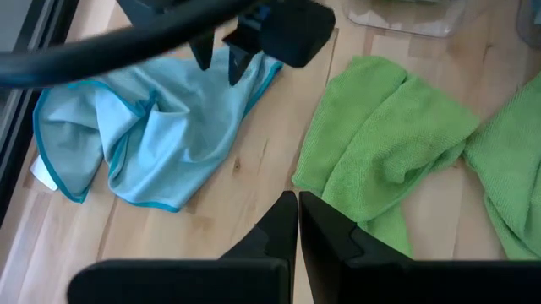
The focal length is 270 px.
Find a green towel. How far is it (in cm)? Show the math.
Location: (390, 131)
Endpoints: (314, 114), (427, 173)
Size in the image = sqrt((427 - 314)^2 + (173 - 114)^2) = 127 px
Real size ≈ 13.6 cm
Depth = focal length * real size / size in the image = 270 * 13.6 / 127 = 28.9 cm
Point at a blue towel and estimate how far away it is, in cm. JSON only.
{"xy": [150, 116], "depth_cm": 30.4}
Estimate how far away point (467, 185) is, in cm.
30.7
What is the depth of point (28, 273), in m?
0.334
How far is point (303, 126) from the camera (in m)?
0.331
